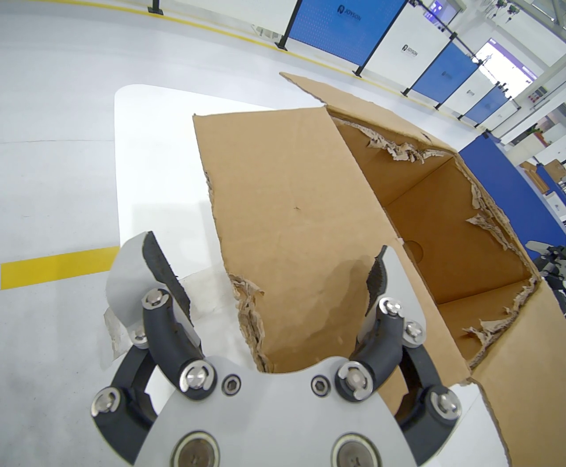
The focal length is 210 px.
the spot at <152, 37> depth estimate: 63.5 inches.
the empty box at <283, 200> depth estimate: 5.2 inches.
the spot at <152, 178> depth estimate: 10.5 inches.
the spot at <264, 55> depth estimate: 88.5 inches.
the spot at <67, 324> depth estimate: 26.1 inches.
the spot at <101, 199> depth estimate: 35.3 inches.
